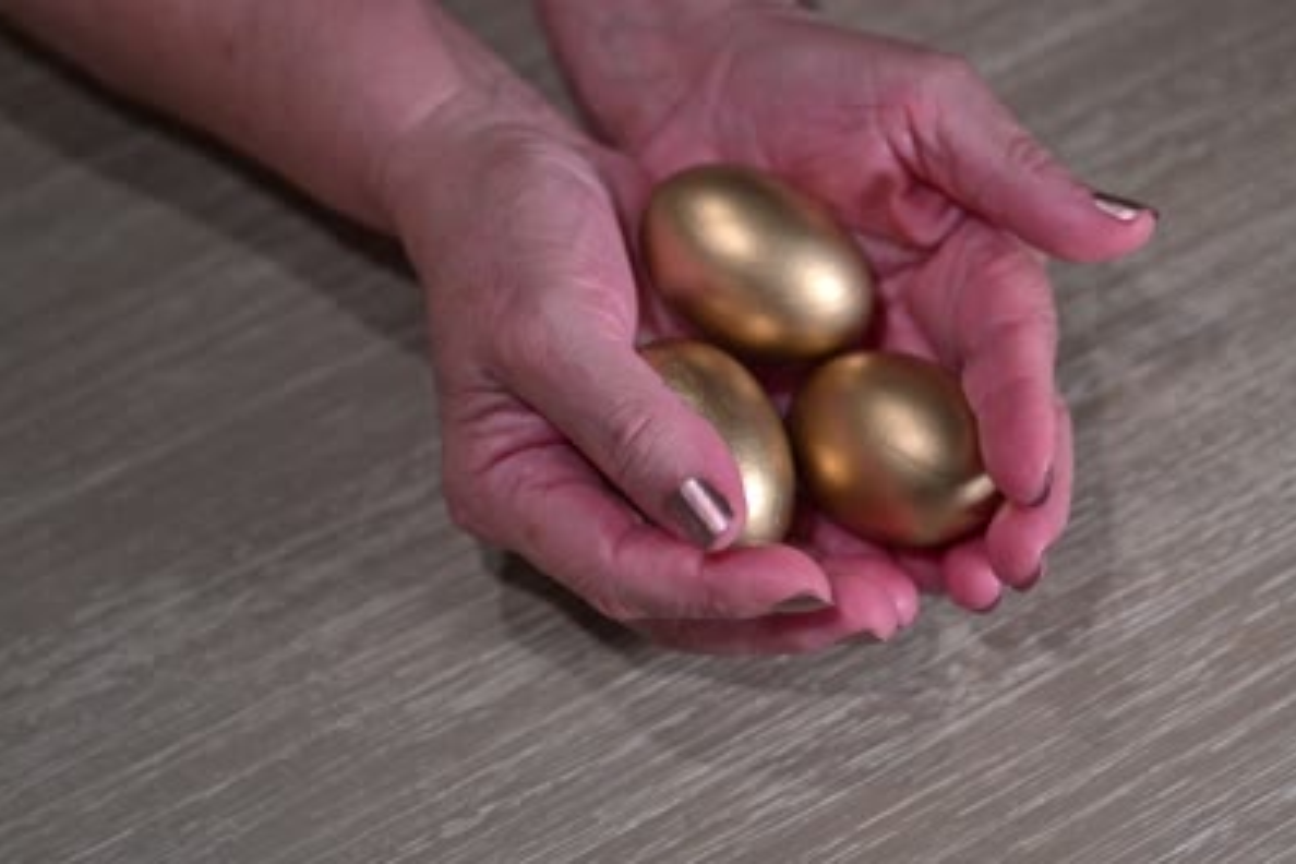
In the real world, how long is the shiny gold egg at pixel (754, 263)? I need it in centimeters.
approx. 5.5 cm

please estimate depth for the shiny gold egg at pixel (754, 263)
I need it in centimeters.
approx. 57.2 cm

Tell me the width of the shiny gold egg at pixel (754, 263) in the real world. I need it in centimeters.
approx. 3.8 cm

